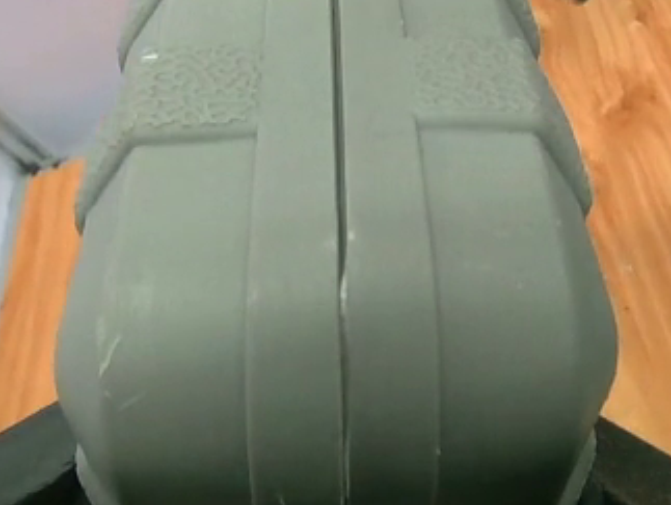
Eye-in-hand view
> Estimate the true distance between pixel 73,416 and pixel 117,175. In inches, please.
They're about 0.8 inches apart.
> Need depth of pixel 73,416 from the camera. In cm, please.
Looks like 6.5 centimeters.
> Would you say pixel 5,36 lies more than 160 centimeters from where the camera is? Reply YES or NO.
NO.
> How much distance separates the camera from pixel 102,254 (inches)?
Approximately 2.6 inches.
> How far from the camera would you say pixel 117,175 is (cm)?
Pixel 117,175 sits about 7.2 centimeters away.
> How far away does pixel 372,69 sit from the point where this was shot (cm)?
Pixel 372,69 sits about 7.9 centimeters away.
